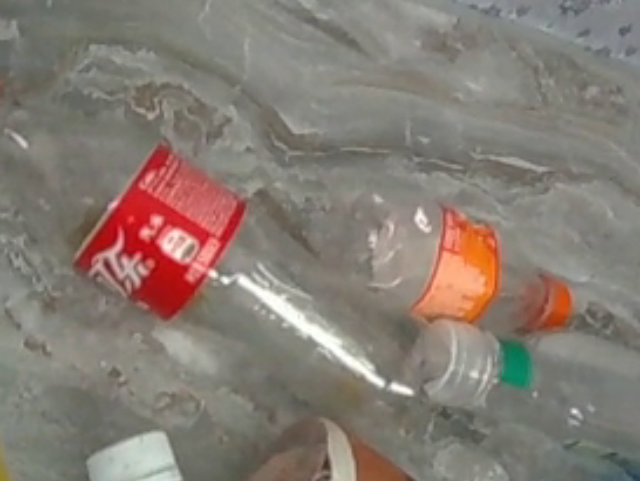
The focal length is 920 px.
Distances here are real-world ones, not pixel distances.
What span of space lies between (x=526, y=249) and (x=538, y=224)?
0.078 ft

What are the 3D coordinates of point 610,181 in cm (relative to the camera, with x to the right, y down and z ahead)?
(20.3, -4.1, 62.6)

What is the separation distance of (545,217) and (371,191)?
13.2 centimetres

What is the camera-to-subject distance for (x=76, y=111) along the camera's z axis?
448 mm

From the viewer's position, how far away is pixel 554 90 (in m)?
0.639

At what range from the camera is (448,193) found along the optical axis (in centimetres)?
54.6

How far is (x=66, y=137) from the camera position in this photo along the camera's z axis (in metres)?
0.440

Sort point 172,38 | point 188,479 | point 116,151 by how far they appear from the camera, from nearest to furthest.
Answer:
1. point 188,479
2. point 116,151
3. point 172,38

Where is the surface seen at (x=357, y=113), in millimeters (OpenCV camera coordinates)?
(22, -74, 536)

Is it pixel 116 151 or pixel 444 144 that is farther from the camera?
pixel 444 144

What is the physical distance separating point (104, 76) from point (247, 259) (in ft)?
0.375

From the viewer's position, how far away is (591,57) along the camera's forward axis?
0.682m

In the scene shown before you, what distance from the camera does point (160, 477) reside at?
1.155ft

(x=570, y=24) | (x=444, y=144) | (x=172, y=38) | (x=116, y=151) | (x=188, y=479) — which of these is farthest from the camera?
(x=570, y=24)

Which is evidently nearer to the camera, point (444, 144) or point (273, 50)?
point (273, 50)

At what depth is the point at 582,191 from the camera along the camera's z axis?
1.993 feet

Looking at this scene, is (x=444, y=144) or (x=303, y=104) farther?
(x=444, y=144)

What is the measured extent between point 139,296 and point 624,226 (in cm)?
35.9

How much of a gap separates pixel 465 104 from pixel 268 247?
7.43 inches

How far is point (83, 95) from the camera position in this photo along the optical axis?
45.3 centimetres

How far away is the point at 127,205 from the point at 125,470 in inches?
3.89

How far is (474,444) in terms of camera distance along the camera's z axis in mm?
482

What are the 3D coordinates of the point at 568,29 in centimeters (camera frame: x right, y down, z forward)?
(19.2, -16.3, 68.6)
